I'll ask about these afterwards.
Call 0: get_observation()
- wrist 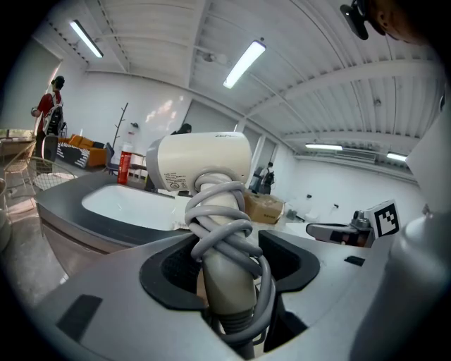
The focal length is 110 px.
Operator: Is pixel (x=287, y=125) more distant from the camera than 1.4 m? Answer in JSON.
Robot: {"value": true}
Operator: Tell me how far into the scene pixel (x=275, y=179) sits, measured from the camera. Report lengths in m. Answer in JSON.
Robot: {"value_m": 4.32}
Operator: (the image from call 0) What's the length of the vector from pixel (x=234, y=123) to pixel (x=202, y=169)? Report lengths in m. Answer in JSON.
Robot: {"value_m": 3.86}
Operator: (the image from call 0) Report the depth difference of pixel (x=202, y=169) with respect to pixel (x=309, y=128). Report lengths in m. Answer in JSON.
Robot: {"value_m": -2.32}
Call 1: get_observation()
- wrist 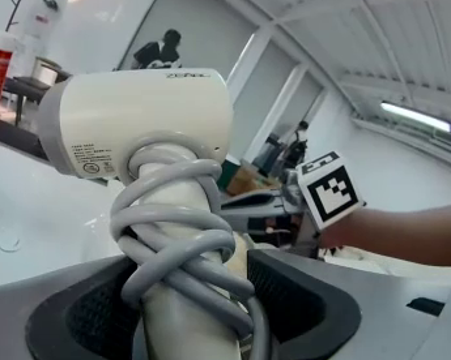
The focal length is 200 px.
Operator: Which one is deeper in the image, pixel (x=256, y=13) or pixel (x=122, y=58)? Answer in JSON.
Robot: {"value": "pixel (x=256, y=13)"}
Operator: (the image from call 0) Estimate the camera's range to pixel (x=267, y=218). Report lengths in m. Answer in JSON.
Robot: {"value_m": 2.58}
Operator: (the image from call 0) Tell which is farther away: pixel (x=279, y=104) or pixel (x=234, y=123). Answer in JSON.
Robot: {"value": "pixel (x=234, y=123)"}
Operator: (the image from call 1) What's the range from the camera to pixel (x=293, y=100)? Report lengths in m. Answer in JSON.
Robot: {"value_m": 3.70}
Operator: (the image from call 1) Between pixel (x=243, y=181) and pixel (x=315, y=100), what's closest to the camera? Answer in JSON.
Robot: {"value": "pixel (x=243, y=181)"}
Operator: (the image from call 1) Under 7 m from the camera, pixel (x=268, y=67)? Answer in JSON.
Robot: {"value": true}
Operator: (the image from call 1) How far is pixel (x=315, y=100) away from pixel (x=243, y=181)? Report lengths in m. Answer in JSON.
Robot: {"value_m": 2.51}
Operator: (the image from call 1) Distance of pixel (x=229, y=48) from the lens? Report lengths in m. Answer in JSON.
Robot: {"value_m": 2.82}
